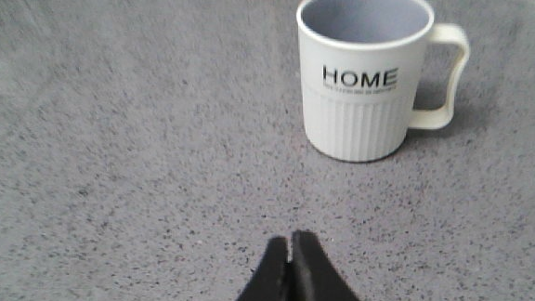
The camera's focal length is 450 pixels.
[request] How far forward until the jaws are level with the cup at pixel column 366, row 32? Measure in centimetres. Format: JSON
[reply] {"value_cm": 22.4}
